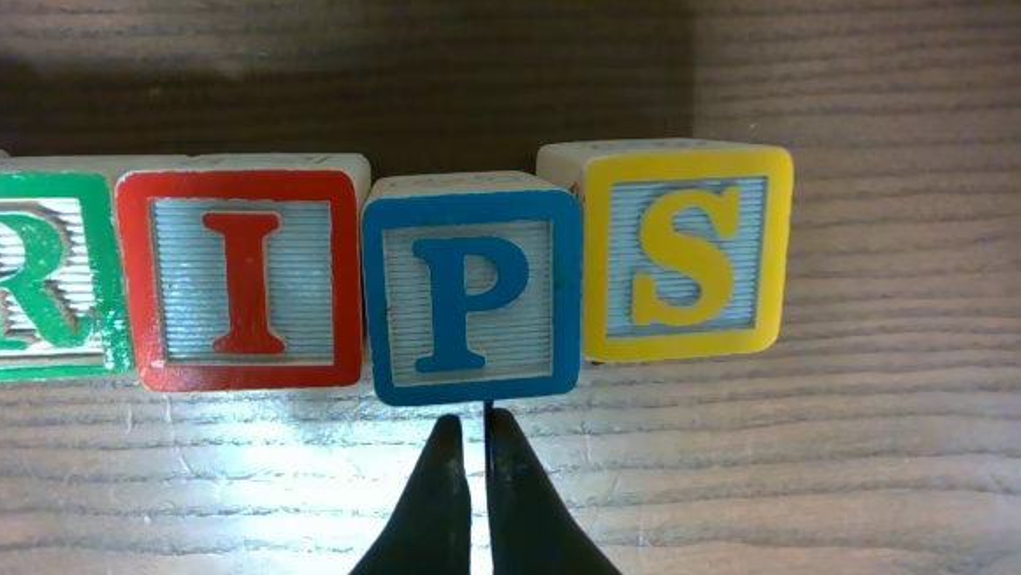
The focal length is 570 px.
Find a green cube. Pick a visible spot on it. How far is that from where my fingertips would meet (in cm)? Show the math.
Where the fingertips would meet: pixel (460, 465), depth ≈ 9.5 cm
Green cube: pixel (16, 319), depth ≈ 7.3 cm
Forward = object depth − fingertip depth = 7.3 − 9.5 = -2.2 cm
Right of the fingertips ≈ -5.7 cm
Down from the fingertips ≈ -2.7 cm
Total distance = √(forward² + right² + down²) = √((-2.2)² + (-5.7)² + (-2.7)²) = 6.7 cm
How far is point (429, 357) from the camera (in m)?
0.078
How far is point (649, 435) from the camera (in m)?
0.120
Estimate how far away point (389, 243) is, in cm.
7.4
